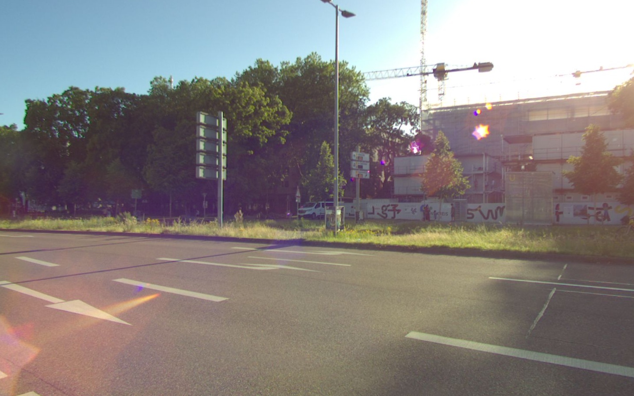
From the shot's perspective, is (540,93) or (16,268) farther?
(540,93)

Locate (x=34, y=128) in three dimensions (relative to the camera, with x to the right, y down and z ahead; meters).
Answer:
(-40.93, -9.88, 62.69)

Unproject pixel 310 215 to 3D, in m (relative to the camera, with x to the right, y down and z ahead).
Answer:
(-0.67, 1.83, 46.97)

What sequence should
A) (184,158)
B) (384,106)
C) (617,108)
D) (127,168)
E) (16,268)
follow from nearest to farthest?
(16,268) → (184,158) → (127,168) → (617,108) → (384,106)

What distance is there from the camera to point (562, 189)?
42.7 metres

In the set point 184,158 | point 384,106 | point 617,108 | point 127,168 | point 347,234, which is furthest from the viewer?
point 384,106

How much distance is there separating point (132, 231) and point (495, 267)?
16.3m

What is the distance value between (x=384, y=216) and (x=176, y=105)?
4144cm

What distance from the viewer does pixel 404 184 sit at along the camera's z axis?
204 ft

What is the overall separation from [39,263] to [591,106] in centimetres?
8439

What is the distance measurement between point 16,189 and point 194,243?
244ft

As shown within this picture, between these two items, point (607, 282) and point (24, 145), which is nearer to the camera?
point (607, 282)

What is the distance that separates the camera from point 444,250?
11641mm

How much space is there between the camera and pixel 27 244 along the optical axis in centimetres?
1658

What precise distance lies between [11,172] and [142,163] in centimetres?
3096

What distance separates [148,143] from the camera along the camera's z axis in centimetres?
5908

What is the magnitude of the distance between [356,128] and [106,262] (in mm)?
63218

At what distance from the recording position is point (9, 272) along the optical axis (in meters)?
9.69

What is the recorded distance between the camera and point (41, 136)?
63374 mm

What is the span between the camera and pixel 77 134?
70.4m

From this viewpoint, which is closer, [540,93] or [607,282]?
[607,282]

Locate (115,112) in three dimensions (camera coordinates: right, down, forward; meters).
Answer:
(-28.35, -11.71, 60.91)

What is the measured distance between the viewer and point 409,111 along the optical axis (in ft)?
254
